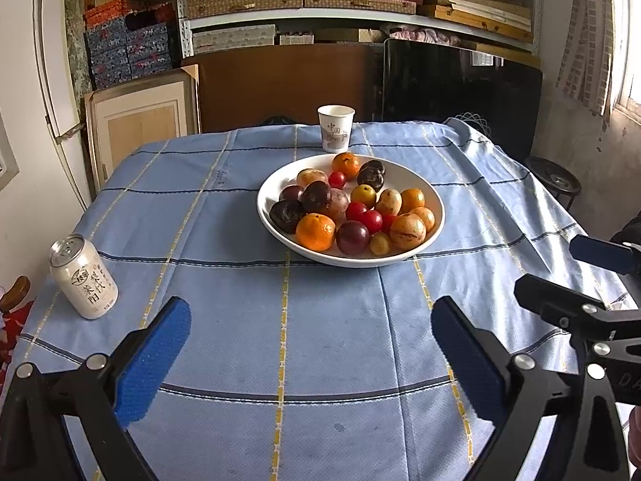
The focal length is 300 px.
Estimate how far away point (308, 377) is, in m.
0.24
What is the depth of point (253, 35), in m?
1.19
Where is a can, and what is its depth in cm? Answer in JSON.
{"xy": [84, 277], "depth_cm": 24.4}
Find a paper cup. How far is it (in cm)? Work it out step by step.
Location: (335, 128)
Endpoints: (320, 129), (351, 129)
Apparent size = 351 - 320 = 31 px
Real size ≈ 6.2 cm
Distance from the camera = focal length · real size / apparent size = 300 · 6.2 / 31 = 60.0 cm
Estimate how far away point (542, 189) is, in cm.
44.6
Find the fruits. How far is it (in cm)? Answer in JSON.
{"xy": [351, 207], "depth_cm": 38.1}
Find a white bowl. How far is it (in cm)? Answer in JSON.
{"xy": [429, 194], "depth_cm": 41.7}
